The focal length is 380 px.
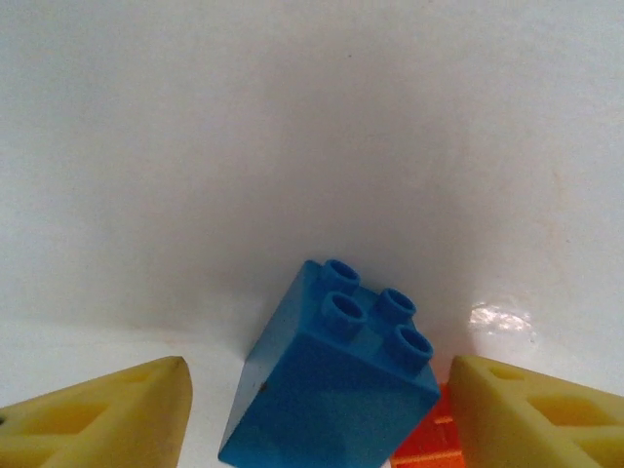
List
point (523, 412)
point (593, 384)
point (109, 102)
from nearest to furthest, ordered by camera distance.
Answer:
point (523, 412) < point (109, 102) < point (593, 384)

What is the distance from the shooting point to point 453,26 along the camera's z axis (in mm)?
80

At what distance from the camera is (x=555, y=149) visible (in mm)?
88

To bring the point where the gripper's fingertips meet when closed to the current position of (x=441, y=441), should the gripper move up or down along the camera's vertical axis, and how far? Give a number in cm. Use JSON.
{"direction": "down", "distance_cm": 1.8}

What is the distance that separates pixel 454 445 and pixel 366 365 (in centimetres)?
4.5

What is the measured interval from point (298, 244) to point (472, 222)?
4.3 centimetres

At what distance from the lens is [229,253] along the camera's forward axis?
0.098m

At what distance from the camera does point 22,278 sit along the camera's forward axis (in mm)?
102

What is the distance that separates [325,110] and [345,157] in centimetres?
1.2

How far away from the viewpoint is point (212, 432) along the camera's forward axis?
0.119m

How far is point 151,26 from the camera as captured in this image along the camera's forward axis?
3.19 inches

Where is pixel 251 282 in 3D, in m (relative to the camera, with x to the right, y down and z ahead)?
(-0.016, 0.013, 0.101)

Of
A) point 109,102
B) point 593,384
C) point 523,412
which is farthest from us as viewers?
point 593,384

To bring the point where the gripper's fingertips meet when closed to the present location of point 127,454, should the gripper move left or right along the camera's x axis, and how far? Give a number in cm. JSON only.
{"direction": "left", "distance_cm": 3.3}

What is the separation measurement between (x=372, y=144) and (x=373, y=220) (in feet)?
0.060

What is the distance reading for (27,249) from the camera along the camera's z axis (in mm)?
99

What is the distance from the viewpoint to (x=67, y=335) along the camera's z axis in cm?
10.8

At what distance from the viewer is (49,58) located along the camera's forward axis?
84 millimetres

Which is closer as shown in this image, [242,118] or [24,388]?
[242,118]

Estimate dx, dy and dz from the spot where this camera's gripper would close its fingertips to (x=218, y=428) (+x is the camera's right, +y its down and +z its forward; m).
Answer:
(-0.031, 0.026, 0.025)

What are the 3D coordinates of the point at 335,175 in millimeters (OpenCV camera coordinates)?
(6, -14, 91)

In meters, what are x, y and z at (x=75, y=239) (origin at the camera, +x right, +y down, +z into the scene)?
(-0.061, 0.002, 0.098)

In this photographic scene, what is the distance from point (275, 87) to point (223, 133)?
1.6 centimetres

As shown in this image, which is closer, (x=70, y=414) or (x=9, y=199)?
(x=70, y=414)

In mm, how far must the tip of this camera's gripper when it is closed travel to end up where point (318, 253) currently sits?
30

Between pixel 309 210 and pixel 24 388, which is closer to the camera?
pixel 309 210
